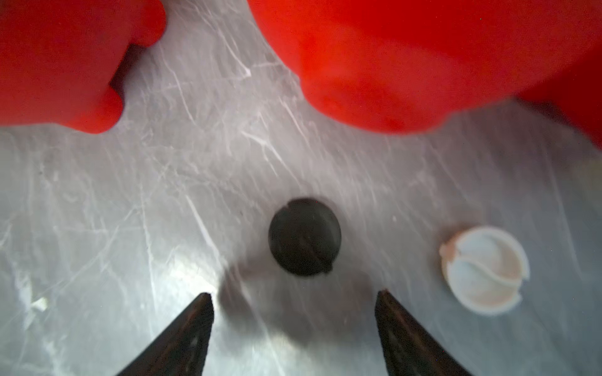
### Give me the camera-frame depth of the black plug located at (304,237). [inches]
Somewhere near 3.8 inches.

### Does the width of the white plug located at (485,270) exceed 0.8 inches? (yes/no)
yes

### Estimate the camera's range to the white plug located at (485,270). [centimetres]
Maybe 9.5 centimetres.

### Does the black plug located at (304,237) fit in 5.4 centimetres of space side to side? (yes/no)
yes

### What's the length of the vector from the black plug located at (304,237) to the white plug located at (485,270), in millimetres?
The distance is about 83 millimetres.

